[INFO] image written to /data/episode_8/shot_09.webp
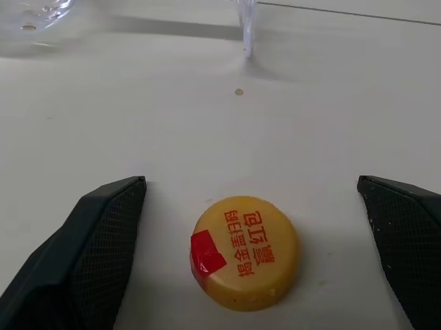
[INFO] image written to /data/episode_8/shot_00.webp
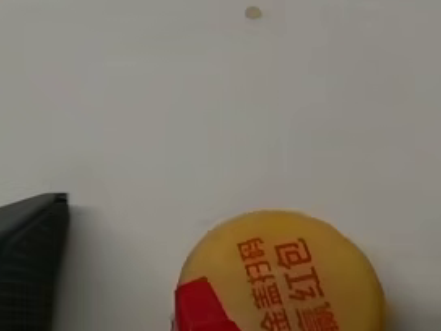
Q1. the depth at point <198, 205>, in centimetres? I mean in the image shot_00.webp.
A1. 11.2 cm.

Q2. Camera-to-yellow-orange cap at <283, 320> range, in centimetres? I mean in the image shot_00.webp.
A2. 8.8 cm.

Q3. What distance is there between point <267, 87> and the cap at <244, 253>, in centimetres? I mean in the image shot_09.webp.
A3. 8.3 cm.

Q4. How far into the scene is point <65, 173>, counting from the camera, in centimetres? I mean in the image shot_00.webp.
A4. 11.4 cm.

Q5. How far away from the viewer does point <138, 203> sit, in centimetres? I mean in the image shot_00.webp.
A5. 11.1 cm.

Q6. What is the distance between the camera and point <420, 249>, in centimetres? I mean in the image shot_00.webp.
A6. 10.7 cm.

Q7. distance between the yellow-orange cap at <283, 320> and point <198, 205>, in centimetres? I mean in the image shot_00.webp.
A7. 3.0 cm.

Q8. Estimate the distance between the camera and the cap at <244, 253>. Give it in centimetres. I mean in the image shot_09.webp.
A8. 8.5 cm.

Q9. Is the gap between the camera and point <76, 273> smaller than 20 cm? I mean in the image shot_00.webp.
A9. Yes.

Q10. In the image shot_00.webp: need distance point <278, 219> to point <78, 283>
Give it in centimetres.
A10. 3.3 cm.

